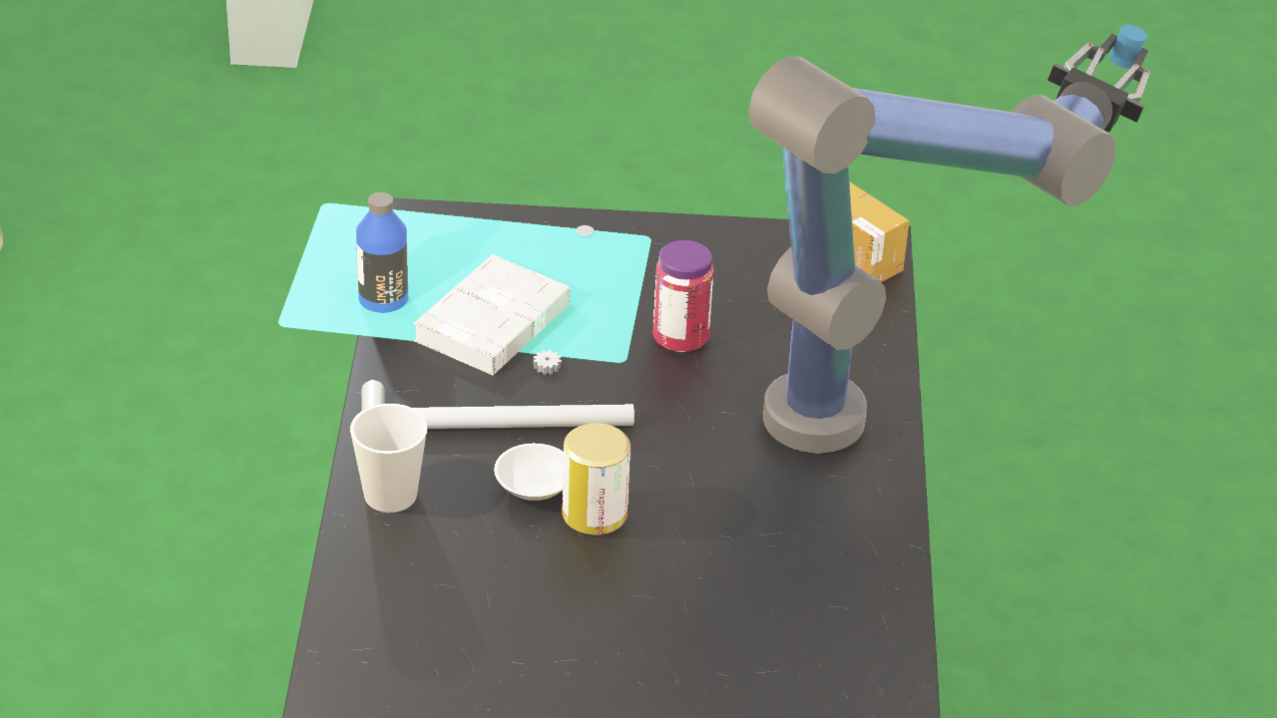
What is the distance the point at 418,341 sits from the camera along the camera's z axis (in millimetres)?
3322

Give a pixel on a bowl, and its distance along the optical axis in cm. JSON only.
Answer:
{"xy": [531, 471], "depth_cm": 314.0}

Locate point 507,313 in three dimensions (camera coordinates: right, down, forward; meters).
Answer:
(-0.161, -0.056, 3.328)

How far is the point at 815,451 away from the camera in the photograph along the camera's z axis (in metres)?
3.182

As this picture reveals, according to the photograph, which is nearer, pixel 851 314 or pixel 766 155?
pixel 851 314

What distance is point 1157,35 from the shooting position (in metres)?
5.364

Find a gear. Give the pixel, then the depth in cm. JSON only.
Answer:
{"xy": [547, 362], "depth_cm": 328.5}

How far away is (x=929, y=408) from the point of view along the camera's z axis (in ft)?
14.577

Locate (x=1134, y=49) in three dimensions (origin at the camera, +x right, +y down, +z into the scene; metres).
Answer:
(0.598, -0.373, 3.273)

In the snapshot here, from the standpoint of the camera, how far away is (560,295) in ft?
11.029

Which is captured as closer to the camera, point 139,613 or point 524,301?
point 524,301

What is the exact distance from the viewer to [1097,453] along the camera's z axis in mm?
4370

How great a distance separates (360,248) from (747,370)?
495 millimetres

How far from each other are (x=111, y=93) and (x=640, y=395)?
213.3 centimetres

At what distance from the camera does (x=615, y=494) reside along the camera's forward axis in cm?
303.0

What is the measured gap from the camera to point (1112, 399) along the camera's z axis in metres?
4.478

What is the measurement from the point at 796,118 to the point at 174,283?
200.5cm

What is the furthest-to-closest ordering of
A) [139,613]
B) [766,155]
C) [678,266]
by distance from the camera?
[766,155]
[139,613]
[678,266]

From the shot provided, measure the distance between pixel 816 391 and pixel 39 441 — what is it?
1627 millimetres
